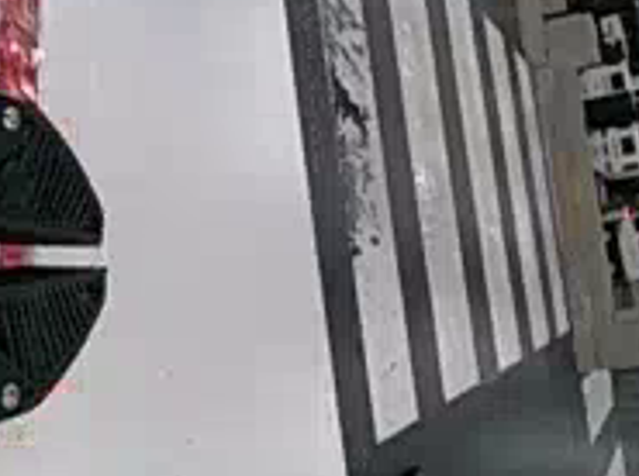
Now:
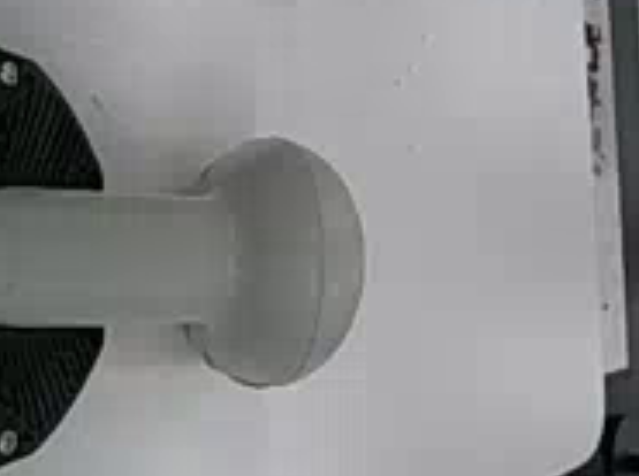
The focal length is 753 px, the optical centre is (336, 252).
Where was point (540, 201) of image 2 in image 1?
[287, 456]
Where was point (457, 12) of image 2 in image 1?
[192, 328]
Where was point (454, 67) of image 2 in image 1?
[192, 382]
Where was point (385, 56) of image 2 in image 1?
[122, 414]
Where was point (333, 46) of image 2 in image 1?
[68, 436]
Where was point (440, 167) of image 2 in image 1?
out of view
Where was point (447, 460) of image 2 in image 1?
out of view
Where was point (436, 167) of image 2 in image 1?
out of view
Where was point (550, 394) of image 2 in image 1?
out of view
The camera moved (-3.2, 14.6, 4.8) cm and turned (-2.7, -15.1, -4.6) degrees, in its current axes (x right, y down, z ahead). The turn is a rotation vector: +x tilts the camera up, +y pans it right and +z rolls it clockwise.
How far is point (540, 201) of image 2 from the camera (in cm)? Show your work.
Match in image 1: (287, 456)
Lens distortion: small
Corrected for the turn = (287, 456) rotated by (2.7, 15.1, 4.6) degrees = (472, 424)
Shift in y = 424 − 201 = 223 px
Pixels from centre = 424 − 252 = 172 px
Depth = (focal length × move down − pixels from centre × move ahead) ÷ shift = (753 × 14.6 − 172 × 4.8) ÷ 223 = (10993.8 − 825.6) ÷ 223 = 10168.2 ÷ 223 = 45.6 cm
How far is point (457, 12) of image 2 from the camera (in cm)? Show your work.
Match in image 1: (192, 328)
Lens distortion: small
Corrected for the turn = (192, 328) rotated by (2.7, 15.1, 4.6) degrees = (388, 288)
Shift in y = 288 − 12 = 276 px
Pixels from centre = 288 − 252 = 36 px
Depth = (focal length × move down − pixels from centre × move ahead) ÷ shift = (753 × 14.6 − 36 × 4.8) ÷ 276 = (10993.8 − 172.8) ÷ 276 = 10821 ÷ 276 = 39.2 cm
